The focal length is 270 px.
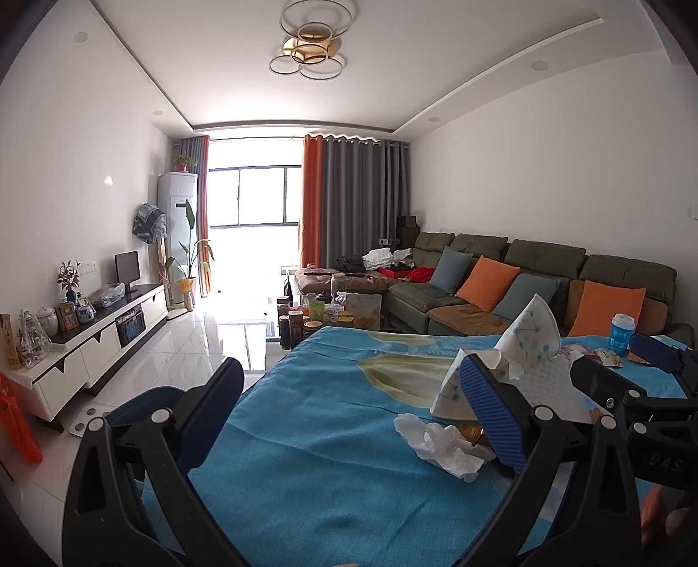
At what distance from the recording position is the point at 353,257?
3244 millimetres

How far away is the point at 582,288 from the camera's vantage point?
1.151m

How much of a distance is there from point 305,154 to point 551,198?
305.7 centimetres

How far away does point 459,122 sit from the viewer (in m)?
2.580

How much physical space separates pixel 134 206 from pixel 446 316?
10.102 ft

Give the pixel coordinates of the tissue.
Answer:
(440,440)

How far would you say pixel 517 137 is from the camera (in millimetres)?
1818

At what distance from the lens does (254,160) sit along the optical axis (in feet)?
11.265

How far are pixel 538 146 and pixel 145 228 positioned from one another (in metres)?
3.841

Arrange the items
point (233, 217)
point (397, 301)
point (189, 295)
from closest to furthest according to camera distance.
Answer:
point (397, 301) → point (189, 295) → point (233, 217)

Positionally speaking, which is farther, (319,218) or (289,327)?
(319,218)

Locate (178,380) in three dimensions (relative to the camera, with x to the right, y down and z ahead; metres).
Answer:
(-1.110, 0.629, 1.386)

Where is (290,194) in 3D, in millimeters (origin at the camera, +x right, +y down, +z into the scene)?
(-883, -1280, 3694)

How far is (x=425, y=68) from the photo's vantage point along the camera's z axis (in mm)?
1833

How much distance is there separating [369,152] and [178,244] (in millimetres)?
2892

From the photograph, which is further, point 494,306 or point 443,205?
point 443,205

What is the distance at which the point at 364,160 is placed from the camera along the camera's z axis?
11.924 feet

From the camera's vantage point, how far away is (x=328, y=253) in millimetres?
3735
